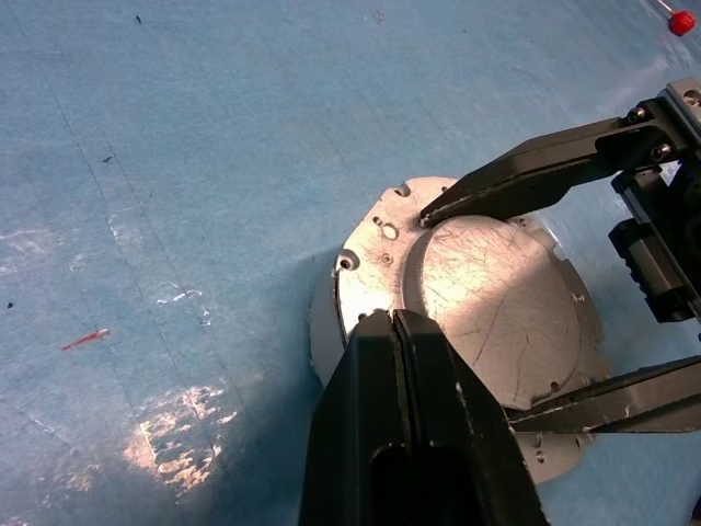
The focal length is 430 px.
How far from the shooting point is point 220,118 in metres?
0.180

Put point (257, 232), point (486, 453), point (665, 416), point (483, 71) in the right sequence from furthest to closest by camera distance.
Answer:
1. point (483, 71)
2. point (257, 232)
3. point (665, 416)
4. point (486, 453)

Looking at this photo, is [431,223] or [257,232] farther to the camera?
[257,232]

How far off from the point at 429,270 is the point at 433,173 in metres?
0.106

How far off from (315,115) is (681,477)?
0.235 meters

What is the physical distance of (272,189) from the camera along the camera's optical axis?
174 mm

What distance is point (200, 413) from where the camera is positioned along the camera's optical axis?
4.94 inches

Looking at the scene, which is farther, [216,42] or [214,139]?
[216,42]

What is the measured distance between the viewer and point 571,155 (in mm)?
132

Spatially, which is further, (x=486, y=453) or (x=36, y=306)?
(x=36, y=306)

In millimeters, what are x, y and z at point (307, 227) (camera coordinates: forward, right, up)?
(172, -17, 15)

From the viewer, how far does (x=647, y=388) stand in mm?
108

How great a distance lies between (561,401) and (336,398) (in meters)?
0.070

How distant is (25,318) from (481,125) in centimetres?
23.6

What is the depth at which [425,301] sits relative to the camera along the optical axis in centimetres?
11.6

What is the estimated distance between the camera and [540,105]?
29.5 centimetres

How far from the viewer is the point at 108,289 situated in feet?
0.431

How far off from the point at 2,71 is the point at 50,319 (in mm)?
95

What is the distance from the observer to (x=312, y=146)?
0.193m

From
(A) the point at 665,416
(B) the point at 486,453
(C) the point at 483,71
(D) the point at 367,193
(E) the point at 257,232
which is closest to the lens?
(B) the point at 486,453

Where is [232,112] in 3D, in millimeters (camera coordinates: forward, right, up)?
(184, -51, 65)

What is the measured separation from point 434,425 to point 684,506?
199mm

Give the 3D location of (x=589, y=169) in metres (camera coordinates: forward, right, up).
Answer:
(0.140, 0.078, 0.031)
